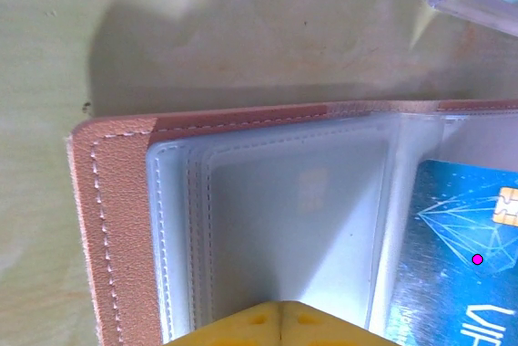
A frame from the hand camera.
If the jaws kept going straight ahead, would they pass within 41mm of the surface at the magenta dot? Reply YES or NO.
NO
